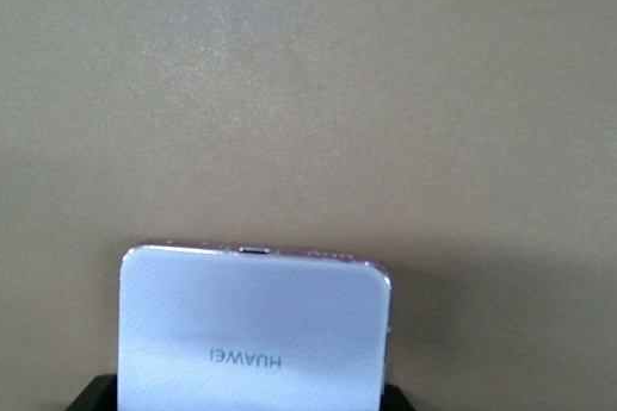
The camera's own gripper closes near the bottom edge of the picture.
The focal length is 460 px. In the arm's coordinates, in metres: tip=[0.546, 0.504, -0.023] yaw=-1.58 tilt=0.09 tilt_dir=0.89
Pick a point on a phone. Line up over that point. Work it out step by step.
Phone: pixel (251, 350)
Spot straight below the gripper: (251, 392)
Error right in the picture ≈ 0.005 m
Error up in the picture ≈ 0.028 m
Picture right, in the arm's axes = (cos(yaw), sin(yaw)) = (cos(-1.58), sin(-1.58)) = (-0.009, -1.000)
Picture up, in the arm's axes = (-sin(yaw), cos(yaw)) = (1.000, -0.009)
Move = error right · picture right + error up · picture up = 0.005 · (-0.009, -1.000) + 0.028 · (1.000, -0.009) = (0.028, -0.005) m
New position = tip + move = (0.546, 0.504) + (0.028, -0.005) = (0.574, 0.499) m
Distance to move = √(0.028² + (-0.005)²) = 0.028 m
Lined up to begin with (within 0.02 m)? 0.028 ≥ 0.02, so no
